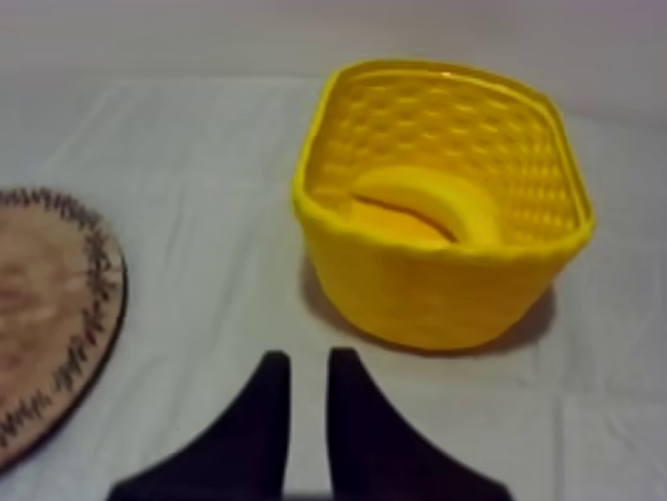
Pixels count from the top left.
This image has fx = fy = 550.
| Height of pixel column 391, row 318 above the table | 4cm. |
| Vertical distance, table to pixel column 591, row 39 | 9cm. |
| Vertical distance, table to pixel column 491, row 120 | 7cm. |
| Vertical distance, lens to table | 30cm. |
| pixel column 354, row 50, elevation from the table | 3cm. |
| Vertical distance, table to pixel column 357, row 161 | 3cm. |
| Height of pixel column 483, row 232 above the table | 0cm. |
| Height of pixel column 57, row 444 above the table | 0cm. |
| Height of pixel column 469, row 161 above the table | 2cm. |
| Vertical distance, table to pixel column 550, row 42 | 8cm. |
